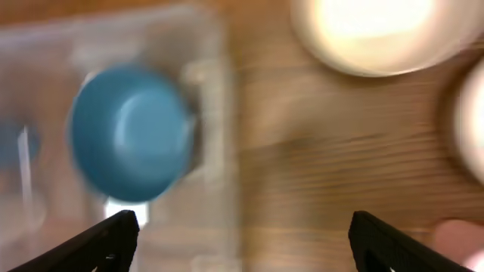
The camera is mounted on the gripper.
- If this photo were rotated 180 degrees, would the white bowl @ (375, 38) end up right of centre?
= no
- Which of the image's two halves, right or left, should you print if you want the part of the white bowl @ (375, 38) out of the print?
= left
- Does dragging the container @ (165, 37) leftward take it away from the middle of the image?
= yes
